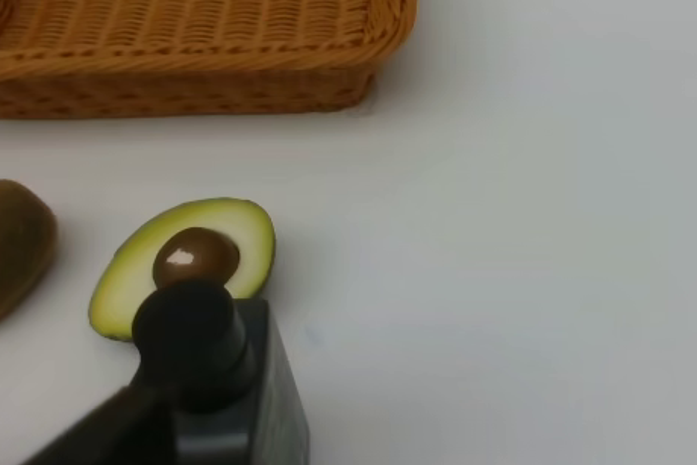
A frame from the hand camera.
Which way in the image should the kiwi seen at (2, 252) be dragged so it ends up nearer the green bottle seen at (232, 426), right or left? Right.
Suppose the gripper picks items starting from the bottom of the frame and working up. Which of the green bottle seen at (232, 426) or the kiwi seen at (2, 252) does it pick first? The green bottle.
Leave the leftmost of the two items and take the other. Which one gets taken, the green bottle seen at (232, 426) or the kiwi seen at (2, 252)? The green bottle.
